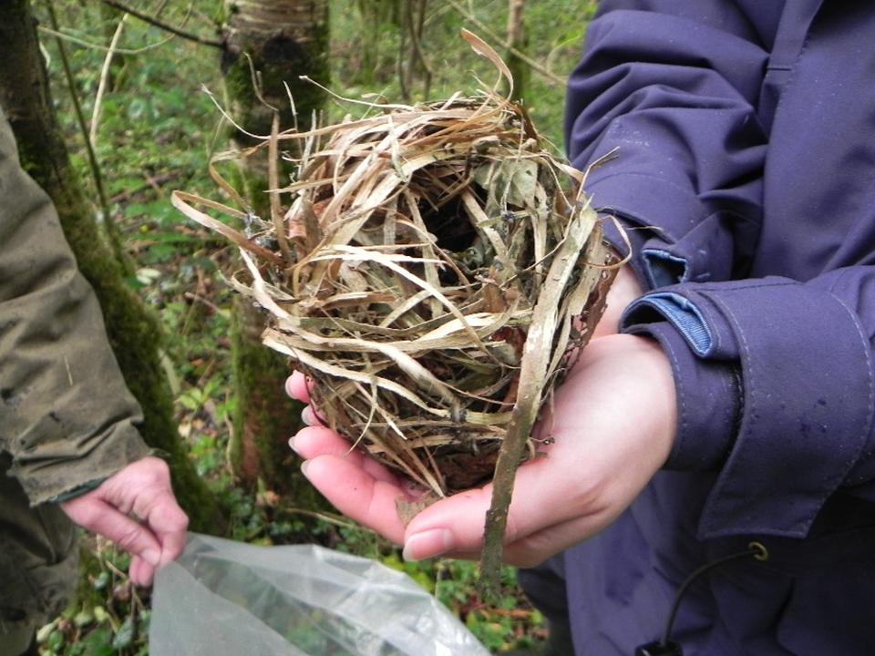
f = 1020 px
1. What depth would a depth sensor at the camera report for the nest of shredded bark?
16.4 inches
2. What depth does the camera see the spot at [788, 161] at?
19.6 inches
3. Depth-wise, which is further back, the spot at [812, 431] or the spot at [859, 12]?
the spot at [859, 12]
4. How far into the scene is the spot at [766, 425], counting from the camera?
16.0 inches
